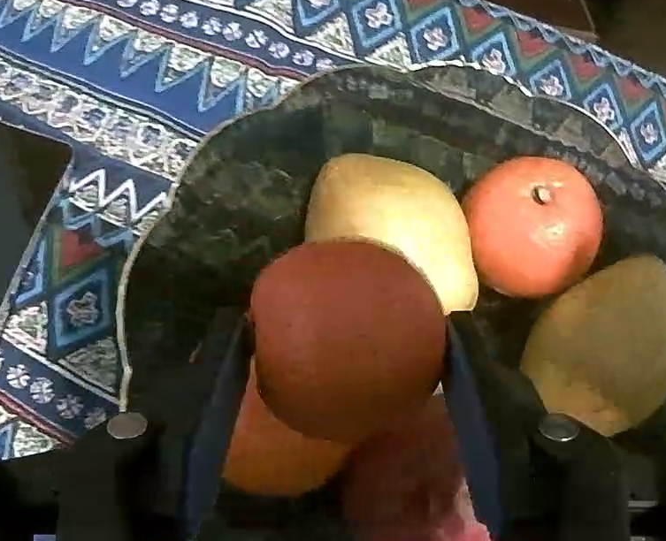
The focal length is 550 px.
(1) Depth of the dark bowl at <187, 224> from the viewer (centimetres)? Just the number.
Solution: 21.1
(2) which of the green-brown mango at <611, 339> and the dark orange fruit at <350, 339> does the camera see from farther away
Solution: green-brown mango
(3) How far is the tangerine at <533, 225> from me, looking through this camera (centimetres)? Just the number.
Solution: 20.6
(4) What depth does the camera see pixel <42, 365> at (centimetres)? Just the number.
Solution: 20.9
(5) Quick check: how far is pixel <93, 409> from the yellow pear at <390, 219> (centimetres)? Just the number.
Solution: 14.4
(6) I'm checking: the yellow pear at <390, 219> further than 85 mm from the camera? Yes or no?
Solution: yes
